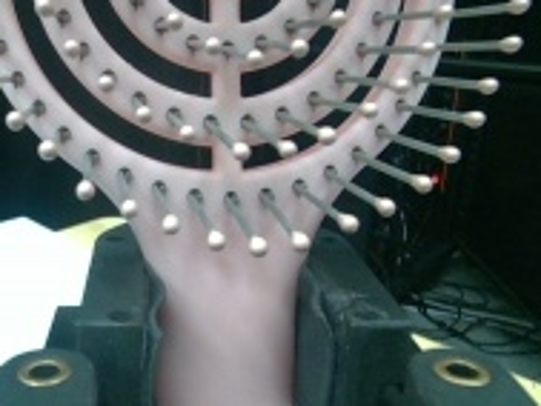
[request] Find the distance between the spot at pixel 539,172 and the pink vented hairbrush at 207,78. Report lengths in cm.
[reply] About 164.9 centimetres apart.
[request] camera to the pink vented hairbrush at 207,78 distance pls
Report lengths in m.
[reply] The depth is 0.086 metres.
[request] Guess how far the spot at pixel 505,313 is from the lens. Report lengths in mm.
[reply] Depth: 1826 millimetres.
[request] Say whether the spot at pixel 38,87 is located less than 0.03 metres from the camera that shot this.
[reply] no
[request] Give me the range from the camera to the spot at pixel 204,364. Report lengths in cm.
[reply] About 8.8 centimetres.
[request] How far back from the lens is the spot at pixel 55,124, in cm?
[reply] Depth: 8.1 centimetres.
